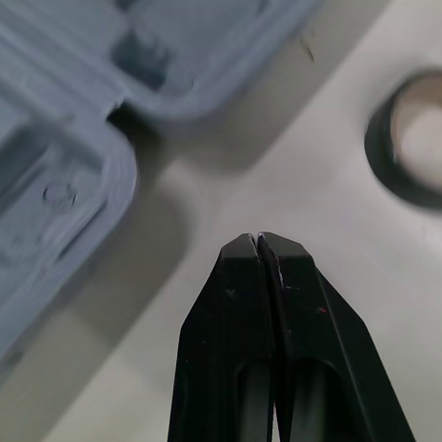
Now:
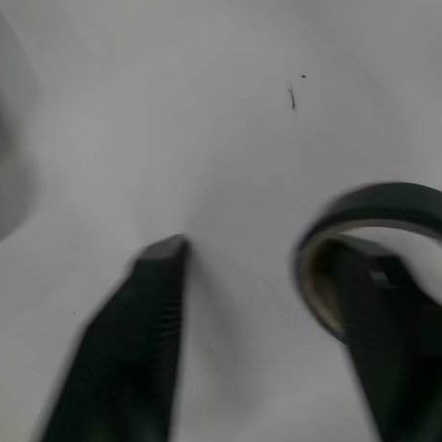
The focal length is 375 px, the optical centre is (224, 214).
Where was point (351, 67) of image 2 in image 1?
[345, 8]
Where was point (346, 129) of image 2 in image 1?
[359, 55]
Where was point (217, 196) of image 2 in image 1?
[271, 134]
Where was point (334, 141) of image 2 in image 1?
[353, 67]
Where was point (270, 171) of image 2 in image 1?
[309, 103]
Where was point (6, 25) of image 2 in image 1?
[34, 31]
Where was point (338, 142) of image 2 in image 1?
[356, 67]
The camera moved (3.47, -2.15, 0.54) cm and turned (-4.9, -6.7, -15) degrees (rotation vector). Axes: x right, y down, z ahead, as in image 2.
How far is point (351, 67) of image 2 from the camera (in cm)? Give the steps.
Match in image 1: (345, 8)
Lens distortion: small
Without the rotation = (345, 8) rotated by (4.9, 6.7, 15) degrees = (463, 1)
Parallax in x = 463 - 351 = 112 px
Pixels from centre = 463 - 224 = 239 px
Depth = (focal length * move right - pixels from centre * move ahead) / parallax = (375 * 3.47 - 239 * 0.54) / 112 = (1301.25 - 129.06) / 112 = 1172.19 / 112 = 10.5 cm
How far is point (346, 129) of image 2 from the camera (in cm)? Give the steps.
Match in image 1: (359, 55)
Lens distortion: small
Without the rotation = (359, 55) rotated by (4.9, 6.7, 15) degrees = (463, 56)
Parallax in x = 463 - 346 = 117 px
Pixels from centre = 463 - 224 = 239 px
Depth = (focal length * move right - pixels from centre * move ahead) / parallax = (375 * 3.47 - 239 * 0.54) / 117 = (1301.25 - 129.06) / 117 = 1172.19 / 117 = 10.0 cm
